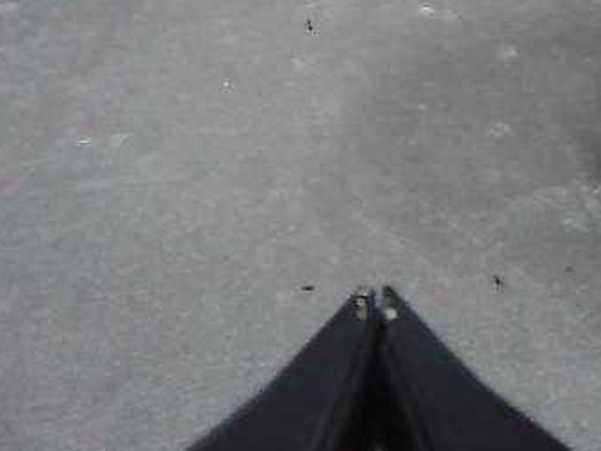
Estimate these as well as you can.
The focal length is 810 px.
Q1. Give an estimate of the distance between pixel (229, 166) and pixel (350, 364). I need it in centimeters.
A1. roughly 28.5 cm

Q2. Which of pixel (182, 311) or pixel (31, 148) is the shorter distance from the camera?
A2. pixel (182, 311)

Q3. From where the camera stands, is pixel (350, 364) or pixel (229, 166) closer?
A3. pixel (350, 364)

